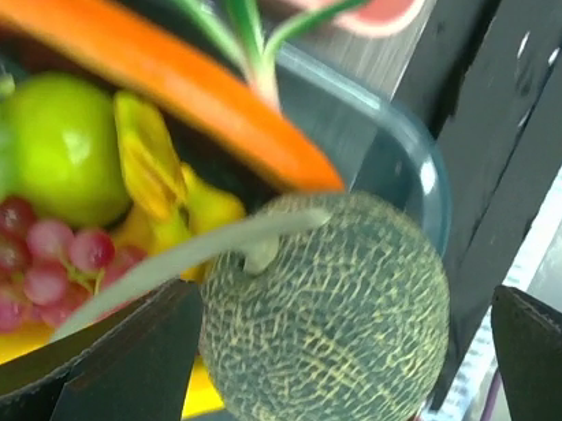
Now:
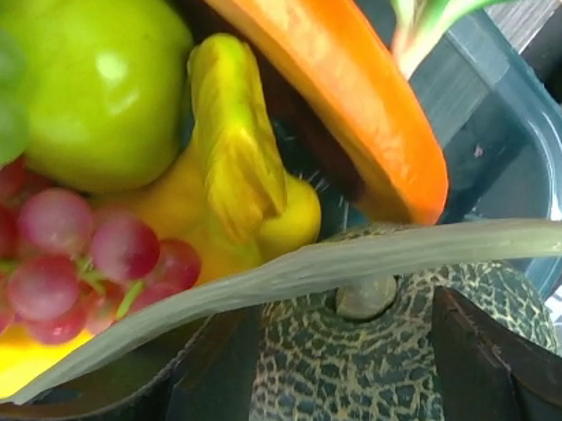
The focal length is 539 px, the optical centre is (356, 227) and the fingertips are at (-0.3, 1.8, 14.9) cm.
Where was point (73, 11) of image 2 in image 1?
[46, 108]
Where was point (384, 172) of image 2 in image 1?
[271, 166]
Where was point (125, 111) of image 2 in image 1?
[82, 161]
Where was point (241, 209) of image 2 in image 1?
[148, 191]
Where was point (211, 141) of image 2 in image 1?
[119, 153]
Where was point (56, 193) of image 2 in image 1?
[47, 220]
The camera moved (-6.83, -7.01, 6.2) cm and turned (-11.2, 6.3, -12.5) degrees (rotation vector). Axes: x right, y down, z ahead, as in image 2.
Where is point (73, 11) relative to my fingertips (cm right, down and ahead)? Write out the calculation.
Same point in image 1: (46, 108)
Lens distortion: small
Without the rotation = (46, 108) rotated by (11.2, -6.3, 12.5) degrees = (-17, -107)
Parallax in y = -107 - 11 = -118 px
Pixels from centre = -107 - 227 = -334 px
Depth = (focal length * move down - pixels from centre * move ahead) / parallax = (539 * (-7.01) - (-334) * 6.2) / (-118) = (-3778.39 - (-2070.8)) / (-118) = -1707.59 / (-118) = 14.5 cm
Right of the camera = (x - centre x) * depth / focal length = (73 - 356) * 14.5 / 539 = -7.6 cm
Down from the camera = (y - centre y) * depth / focal length = (11 - 227) * 14.5 / 539 = -5.8 cm
Offset = (right, down, depth) - fingertips = (-7.6, -5.8, 14.5) - (-0.3, 1.8, 14.9) = (-7.3, -7.6, -0.4) cm
Would the fingertips close on that exact spot? no
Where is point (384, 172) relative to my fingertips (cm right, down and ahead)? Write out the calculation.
Same point in image 1: (271, 166)
Lens distortion: small
Without the rotation = (271, 166) rotated by (11.2, -6.3, 12.5) degrees = (232, 28)
Parallax in x = 232 - 384 = -152 px
Pixels from centre = 232 - 356 = -124 px
Depth = (focal length * move right - pixels from centre * move ahead) / parallax = (539 * (-6.83) - (-124) * 6.2) / (-152) = (-3681.37 - (-768.8)) / (-152) = -2912.57 / (-152) = 19.2 cm
Right of the camera = (x - centre x) * depth / focal length = (384 - 356) * 19.2 / 539 = 1.0 cm
Down from the camera = (y - centre y) * depth / focal length = (172 - 227) * 19.2 / 539 = -2.0 cm
Offset = (right, down, depth) - fingertips = (1.0, -2.0, 19.2) - (-0.3, 1.8, 14.9) = (1.3, -3.8, 4.3) cm
Would the fingertips close on that exact spot? no
